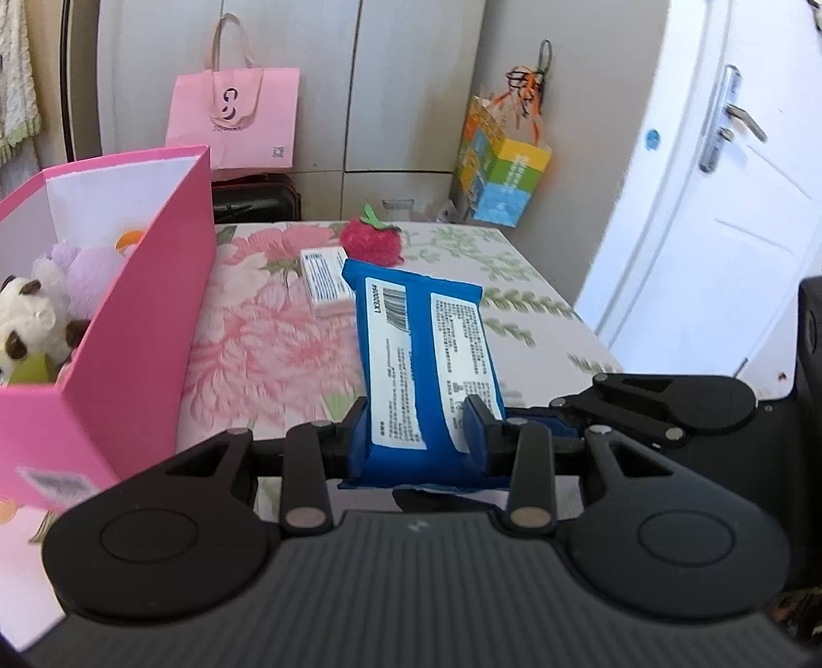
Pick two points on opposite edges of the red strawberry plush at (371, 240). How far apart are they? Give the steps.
Actual size ~ 6.7 cm
Opposite edges: (346, 224), (402, 261)
Apparent size = sqrt((402 - 346)**2 + (261 - 224)**2) = 67 px
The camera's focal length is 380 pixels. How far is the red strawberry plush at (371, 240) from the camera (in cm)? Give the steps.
Distance from the camera = focal length * actual size / apparent size = 380 * 6.7 / 67 = 38.0 cm
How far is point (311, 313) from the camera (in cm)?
30.4
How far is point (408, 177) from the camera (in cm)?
111.9
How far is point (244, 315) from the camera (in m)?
0.288
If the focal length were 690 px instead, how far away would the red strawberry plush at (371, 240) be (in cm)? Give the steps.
Distance from the camera = focal length * actual size / apparent size = 690 * 6.7 / 67 = 69.0 cm
